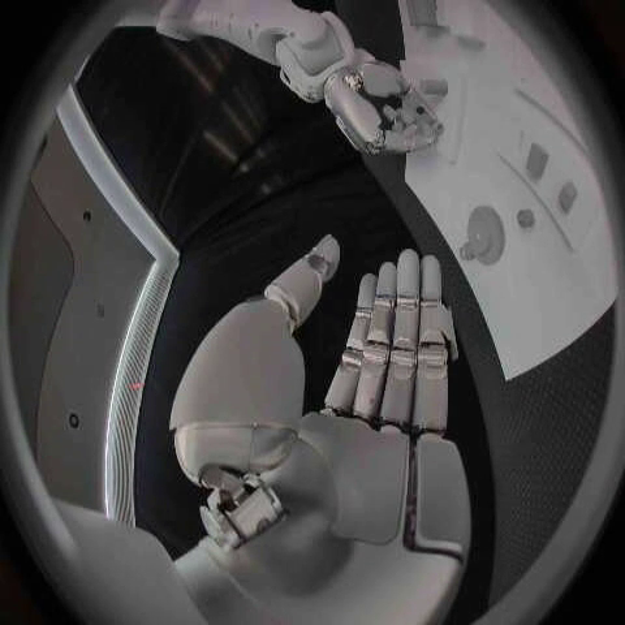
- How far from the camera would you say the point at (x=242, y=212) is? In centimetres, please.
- The depth is 154.7 centimetres.
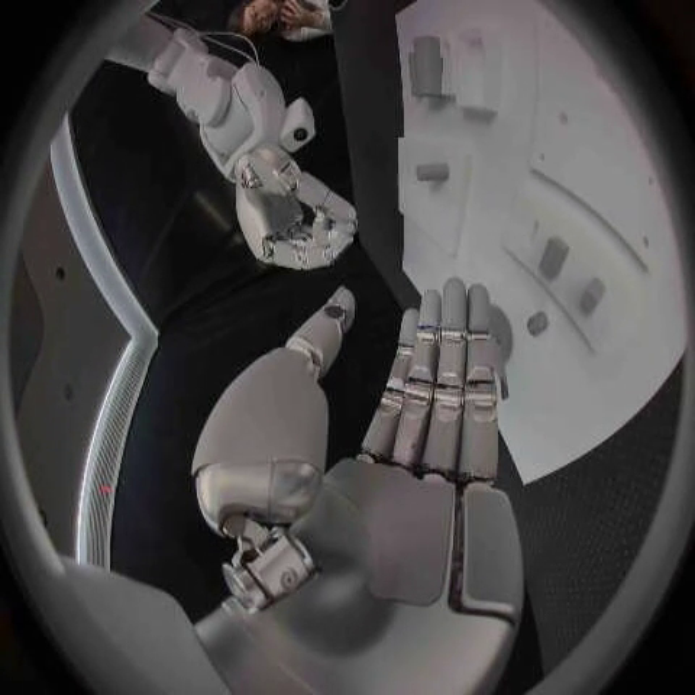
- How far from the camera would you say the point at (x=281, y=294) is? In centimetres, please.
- The depth is 142.7 centimetres.
